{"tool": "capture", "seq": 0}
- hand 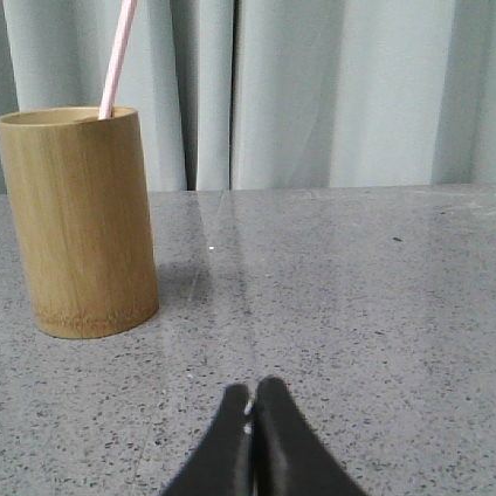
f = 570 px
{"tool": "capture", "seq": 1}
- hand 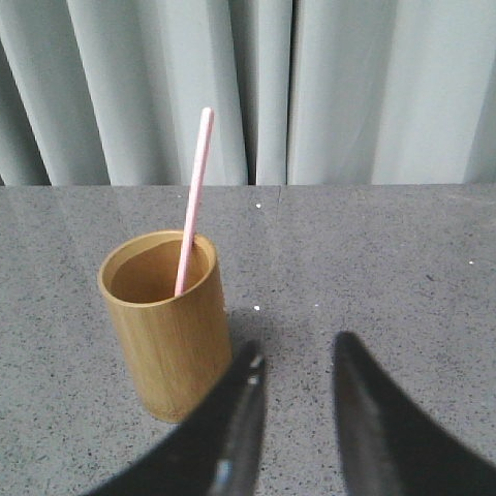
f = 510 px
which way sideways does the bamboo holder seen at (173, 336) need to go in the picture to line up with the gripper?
right
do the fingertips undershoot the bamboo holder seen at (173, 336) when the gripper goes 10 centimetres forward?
yes
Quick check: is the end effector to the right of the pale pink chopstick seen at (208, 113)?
yes
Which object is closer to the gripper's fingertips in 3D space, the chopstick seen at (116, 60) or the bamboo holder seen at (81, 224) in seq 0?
the bamboo holder
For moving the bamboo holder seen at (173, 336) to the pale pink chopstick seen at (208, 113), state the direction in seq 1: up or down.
up
